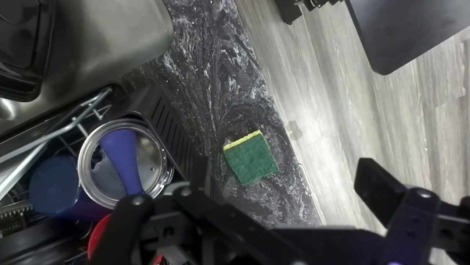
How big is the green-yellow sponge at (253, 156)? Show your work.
Physical span: about 7.4 cm
Endpoints: (230, 168), (270, 149)
Span in the image = sqrt((270 - 230)^2 + (168 - 149)^2) = 44 px
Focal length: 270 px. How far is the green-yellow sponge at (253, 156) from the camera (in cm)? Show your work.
Depth = focal length * physical span / span in the image = 270 * 7.4 / 44 = 45.4 cm
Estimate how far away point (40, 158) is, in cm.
27.9
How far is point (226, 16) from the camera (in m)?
0.375
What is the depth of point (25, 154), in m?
0.262
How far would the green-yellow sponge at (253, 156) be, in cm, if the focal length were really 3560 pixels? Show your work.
Depth = focal length * physical span / span in the image = 3560 * 7.4 / 44 = 598.7 cm
